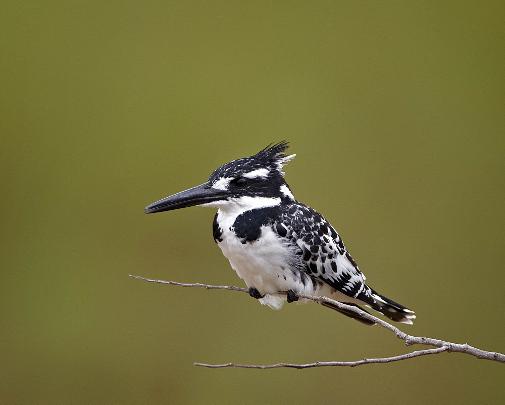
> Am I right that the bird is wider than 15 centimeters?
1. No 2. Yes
1
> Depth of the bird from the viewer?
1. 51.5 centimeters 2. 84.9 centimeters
1
